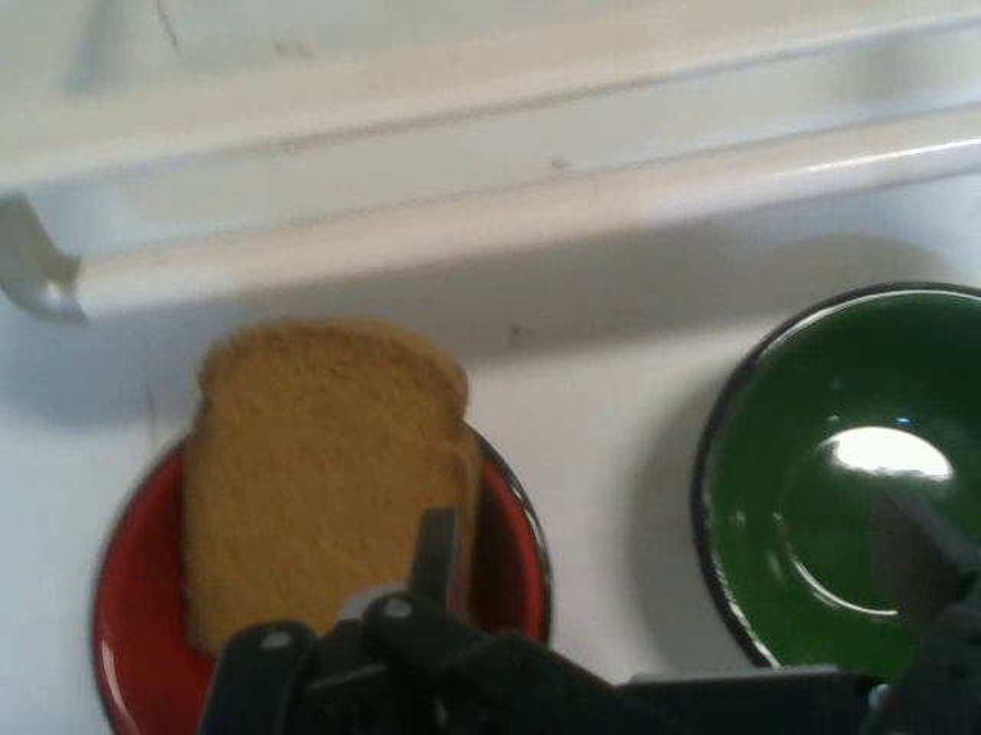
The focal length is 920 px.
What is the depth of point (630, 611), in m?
0.360
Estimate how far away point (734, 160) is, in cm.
28.4
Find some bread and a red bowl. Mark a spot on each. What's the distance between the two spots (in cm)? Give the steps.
Bread: at (328, 435), depth ≈ 30.8 cm
Red bowl: at (155, 680), depth ≈ 32.5 cm
Gap in the image plane ≈ 10.6 cm
Depth gap = 32.5 − 30.8 = 1.7 cm
Straight-line distance = √(gap in the image plane² + depth gap²) = √(10.6² + 1.7²) = 10.7 cm
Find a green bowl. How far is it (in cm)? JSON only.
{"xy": [856, 401], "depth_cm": 36.3}
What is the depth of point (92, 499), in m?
0.378
